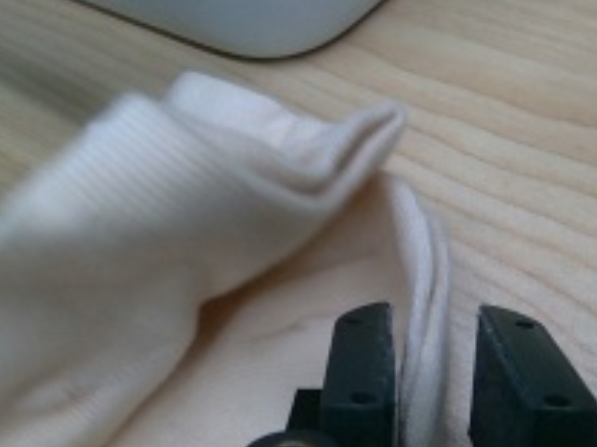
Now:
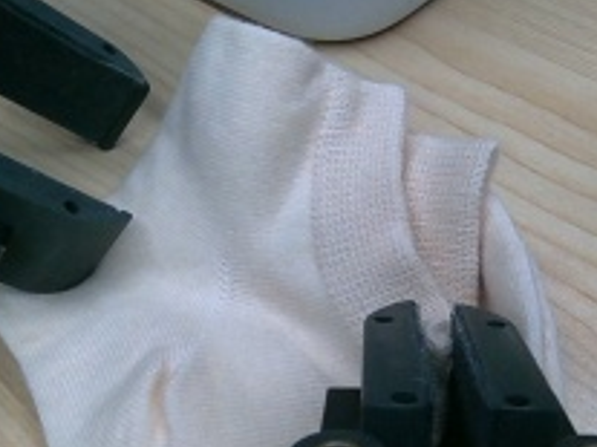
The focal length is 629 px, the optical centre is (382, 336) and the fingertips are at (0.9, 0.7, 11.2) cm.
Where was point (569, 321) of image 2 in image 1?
[514, 302]
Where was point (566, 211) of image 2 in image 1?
[512, 194]
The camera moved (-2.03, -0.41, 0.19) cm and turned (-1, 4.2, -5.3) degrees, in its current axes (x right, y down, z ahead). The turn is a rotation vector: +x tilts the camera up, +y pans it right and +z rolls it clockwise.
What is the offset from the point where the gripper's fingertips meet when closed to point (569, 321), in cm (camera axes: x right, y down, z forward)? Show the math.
Same point in image 1: (514, 302)
Lens distortion: small
With the camera's turn undone = (514, 302) rotated by (1, -4.2, 5.3) degrees = (470, 302)
Disparity in x = 470 - 569 = -99 px
Pixels from centre = 470 - 382 = 88 px
Depth = (focal length * move right - pixels from centre * move ahead) / disparity = (629 * (-2.03) - 88 * 0.19) / (-99) = (-1276.87 - 16.72) / (-99) = -1293.59 / (-99) = 13.1 cm
Right of the camera = (x - centre x) * depth / focal length = (569 - 382) * 13.1 / 629 = 3.9 cm
Down from the camera = (y - centre y) * depth / focal length = (321 - 336) * 13.1 / 629 = -0.3 cm
From the fingertips = (right, down, depth) - fingertips = (3.9, -0.3, 13.1) - (0.9, 0.7, 11.2) = (3.0, -1.0, 1.9) cm
Between the fingers? no
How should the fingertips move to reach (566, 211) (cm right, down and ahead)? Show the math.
Same point in image 1: (512, 194)
Lens distortion: small
With the camera's turn undone = (512, 194) rotated by (1, -4.2, 5.3) degrees = (478, 195)
Disparity in x = 478 - 566 = -88 px
Pixels from centre = 478 - 382 = 96 px
Depth = (focal length * move right - pixels from centre * move ahead) / disparity = (629 * (-2.03) - 96 * 0.19) / (-88) = (-1276.87 - 18.24) / (-88) = -1295.11 / (-88) = 14.7 cm
Right of the camera = (x - centre x) * depth / focal length = (566 - 382) * 14.7 / 629 = 4.3 cm
Down from the camera = (y - centre y) * depth / focal length = (211 - 336) * 14.7 / 629 = -2.9 cm
From the fingertips = (right, down, depth) - fingertips = (4.3, -2.9, 14.7) - (0.9, 0.7, 11.2) = (3.4, -3.6, 3.5) cm
Between the fingers? no
